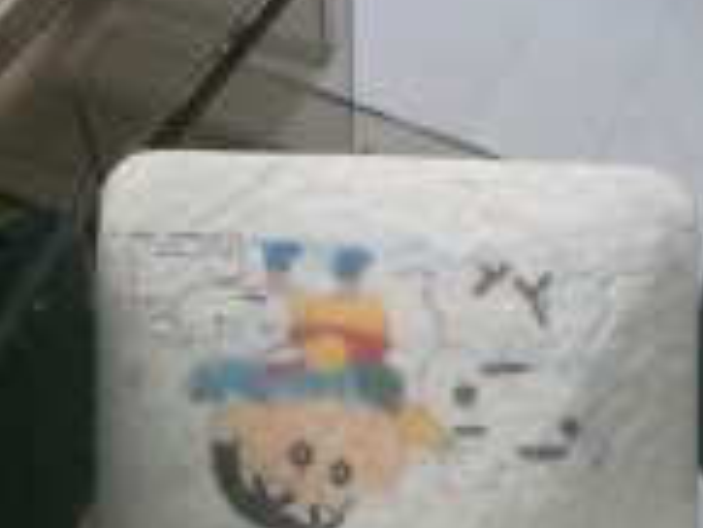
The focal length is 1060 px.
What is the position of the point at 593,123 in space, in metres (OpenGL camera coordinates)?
(0.061, 0.035, -0.275)

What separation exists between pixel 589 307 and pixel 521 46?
214mm

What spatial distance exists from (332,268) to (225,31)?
107mm

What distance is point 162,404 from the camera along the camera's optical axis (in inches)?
3.48

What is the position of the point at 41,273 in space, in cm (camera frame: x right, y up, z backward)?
(-2.5, -0.1, -8.4)

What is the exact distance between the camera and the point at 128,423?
0.291 feet

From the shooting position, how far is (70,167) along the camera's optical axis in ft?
0.499

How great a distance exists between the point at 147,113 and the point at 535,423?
0.100 meters

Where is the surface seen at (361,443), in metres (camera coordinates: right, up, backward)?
(0.001, -0.015, -0.088)

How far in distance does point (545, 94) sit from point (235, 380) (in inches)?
8.25

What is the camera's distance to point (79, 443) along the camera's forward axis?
0.287 feet

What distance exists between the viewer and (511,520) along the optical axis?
8.8cm

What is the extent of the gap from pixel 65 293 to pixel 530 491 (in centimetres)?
4.2

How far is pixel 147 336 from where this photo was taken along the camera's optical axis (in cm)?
8.9

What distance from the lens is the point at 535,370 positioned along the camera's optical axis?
9.0 centimetres

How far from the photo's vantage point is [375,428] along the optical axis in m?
0.089

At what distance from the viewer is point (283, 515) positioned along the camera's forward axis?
0.087m
